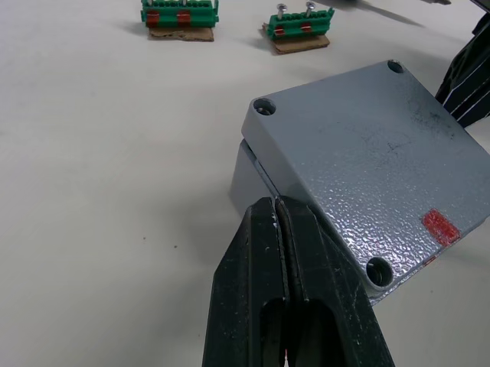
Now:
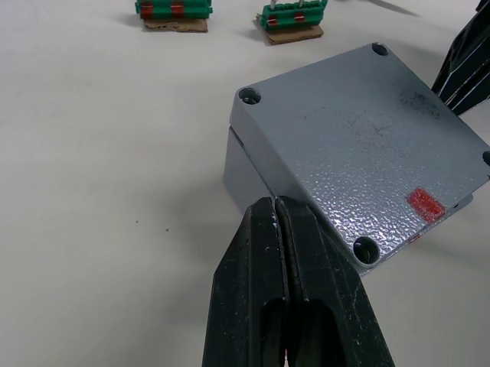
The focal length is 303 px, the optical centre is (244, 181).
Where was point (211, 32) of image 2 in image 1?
[217, 41]
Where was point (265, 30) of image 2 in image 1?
[271, 39]
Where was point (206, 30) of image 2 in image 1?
[212, 39]
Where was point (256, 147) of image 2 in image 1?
[268, 164]
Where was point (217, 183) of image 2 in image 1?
[224, 197]
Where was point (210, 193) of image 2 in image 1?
[217, 207]
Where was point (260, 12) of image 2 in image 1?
[267, 22]
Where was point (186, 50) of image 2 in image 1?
[192, 59]
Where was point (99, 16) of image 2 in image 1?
[104, 24]
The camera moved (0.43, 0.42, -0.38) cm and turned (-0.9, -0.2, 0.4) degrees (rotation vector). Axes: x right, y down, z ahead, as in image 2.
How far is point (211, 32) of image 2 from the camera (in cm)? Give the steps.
In image 1: (217, 41)
Lens distortion: small
With the camera's turn undone = (217, 41) rotated by (0.9, 0.2, -0.4) degrees = (217, 35)
Disparity in x = 217 - 211 = 6 px, too small to triangulate
Estimated depth: about 20.1 cm
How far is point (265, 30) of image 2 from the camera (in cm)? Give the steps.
In image 1: (271, 39)
Lens distortion: small
With the camera's turn undone = (271, 39) rotated by (0.9, 0.2, -0.4) degrees = (271, 33)
Disparity in x = 271 - 265 = 6 px, too small to triangulate
Estimated depth: about 20.6 cm
